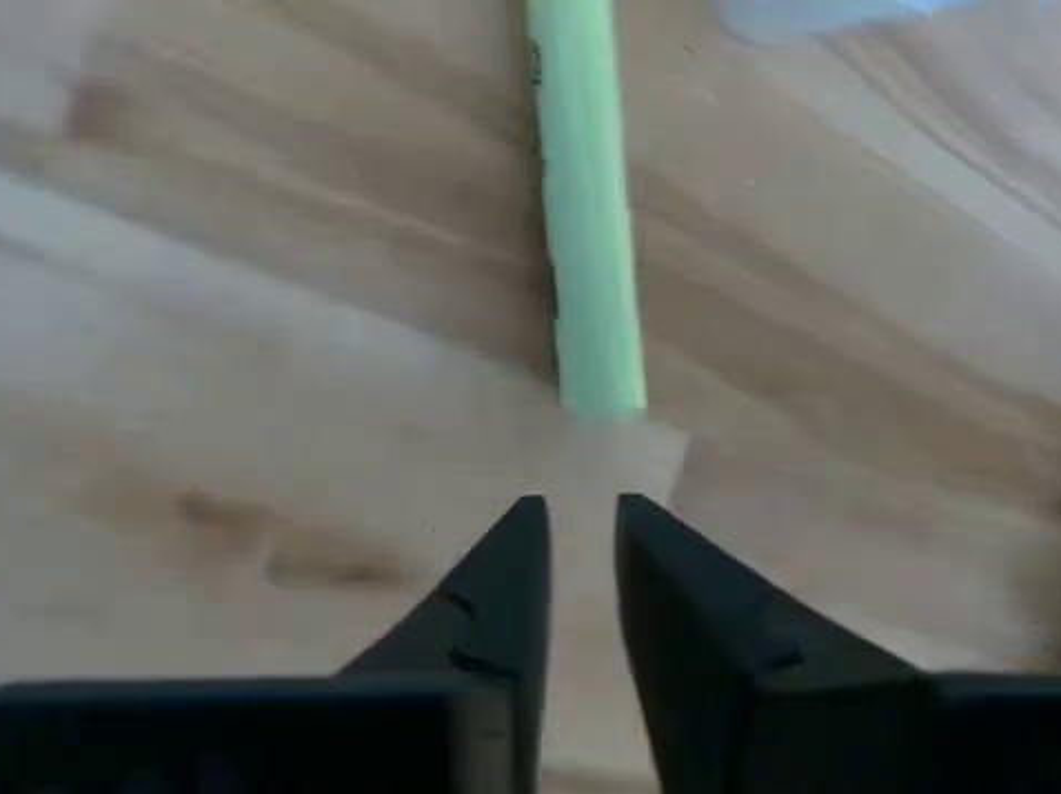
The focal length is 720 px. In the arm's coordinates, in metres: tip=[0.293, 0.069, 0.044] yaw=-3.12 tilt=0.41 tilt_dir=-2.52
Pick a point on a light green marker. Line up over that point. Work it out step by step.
Light green marker: at (582, 287)
Spot straight below the gripper: (479, 448)
Error right in the picture ≈ 0.019 m
Error up in the picture ≈ 0.037 m
Picture right, in the arm's axes = (cos(yaw), sin(yaw)) = (cos(-3.12), sin(-3.12)) = (-1.000, -0.022)
Picture up, in the arm's axes = (-sin(yaw), cos(yaw)) = (0.022, -1.000)
Move = error right · picture right + error up · picture up = 0.019 · (-1.000, -0.022) + 0.037 · (0.022, -1.000) = (-0.018, -0.037) m
Target = tip + move = (0.293, 0.069) + (-0.018, -0.037) = (0.275, 0.032) m
Distance to move = √((-0.018)² + (-0.037)²) = 0.041 m
Already lined up (within 0.02 m)? 0.041 ≥ 0.02, so no
